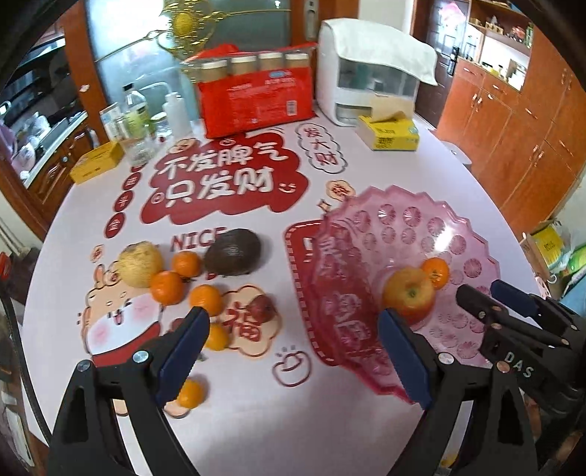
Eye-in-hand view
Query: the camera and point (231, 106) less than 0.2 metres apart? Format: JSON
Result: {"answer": false}
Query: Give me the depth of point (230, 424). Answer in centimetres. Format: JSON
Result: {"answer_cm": 18.2}
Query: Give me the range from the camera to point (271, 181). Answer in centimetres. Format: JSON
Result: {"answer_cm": 40.3}
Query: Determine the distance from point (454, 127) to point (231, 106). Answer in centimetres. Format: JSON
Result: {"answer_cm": 206.9}
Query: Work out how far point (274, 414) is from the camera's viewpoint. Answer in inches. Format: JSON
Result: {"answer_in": 7.6}
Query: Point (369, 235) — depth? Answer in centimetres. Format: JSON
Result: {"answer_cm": 29.8}
